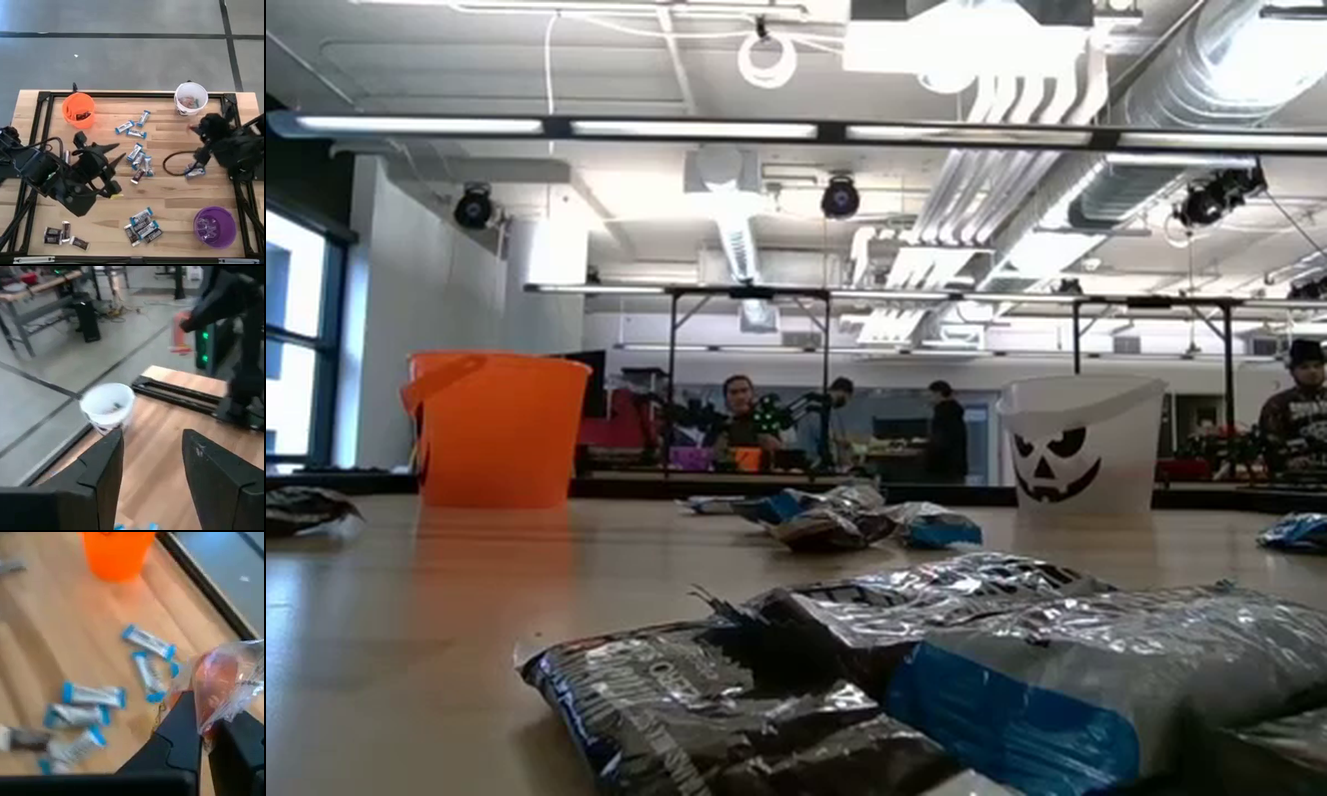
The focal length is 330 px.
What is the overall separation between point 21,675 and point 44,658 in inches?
1.77

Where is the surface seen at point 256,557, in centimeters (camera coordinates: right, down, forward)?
(83.7, -71.7, 207.2)

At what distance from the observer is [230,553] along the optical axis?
206.3cm

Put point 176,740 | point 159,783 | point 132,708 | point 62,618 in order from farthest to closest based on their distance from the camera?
point 62,618
point 132,708
point 176,740
point 159,783

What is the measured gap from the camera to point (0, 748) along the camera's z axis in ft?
1.522

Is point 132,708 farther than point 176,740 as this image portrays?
Yes

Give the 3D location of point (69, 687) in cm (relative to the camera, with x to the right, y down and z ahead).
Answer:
(-9.1, 3.4, 51.1)

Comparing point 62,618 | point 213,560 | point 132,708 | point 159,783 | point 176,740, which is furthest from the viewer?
point 213,560

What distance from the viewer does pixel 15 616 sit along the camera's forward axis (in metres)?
0.580

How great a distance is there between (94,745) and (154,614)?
0.270 m

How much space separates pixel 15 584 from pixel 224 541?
6.071 feet

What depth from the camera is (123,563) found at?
1.975 feet

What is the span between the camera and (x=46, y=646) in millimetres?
558

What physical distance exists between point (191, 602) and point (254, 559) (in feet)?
5.530

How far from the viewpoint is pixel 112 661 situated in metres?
0.558

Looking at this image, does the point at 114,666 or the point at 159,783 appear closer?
the point at 159,783

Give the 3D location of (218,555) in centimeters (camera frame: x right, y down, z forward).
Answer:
(56.1, -70.5, 203.4)

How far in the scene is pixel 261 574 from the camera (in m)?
1.999

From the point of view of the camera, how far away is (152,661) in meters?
0.561

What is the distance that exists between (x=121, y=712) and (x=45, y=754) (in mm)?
122

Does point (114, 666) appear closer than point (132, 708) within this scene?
No

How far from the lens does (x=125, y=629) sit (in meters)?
0.593

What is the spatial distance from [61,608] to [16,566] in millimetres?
126
